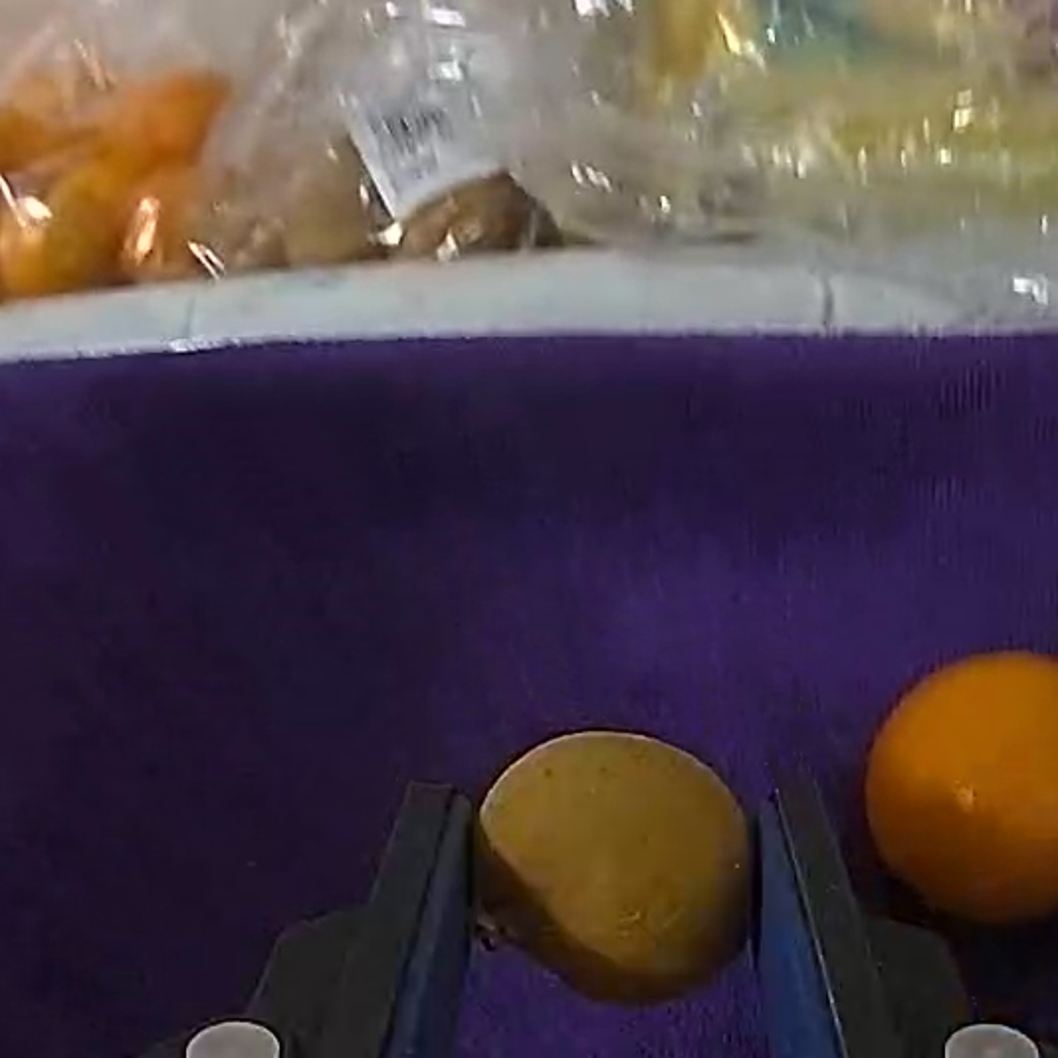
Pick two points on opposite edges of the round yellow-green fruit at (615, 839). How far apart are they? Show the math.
Actual size ~ 2.7 cm
Endpoints: (615, 730), (615, 1003)
Size in the image = 1003 - 730 = 273 px
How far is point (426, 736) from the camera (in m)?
0.187
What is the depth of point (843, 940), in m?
0.091
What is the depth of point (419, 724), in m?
0.189
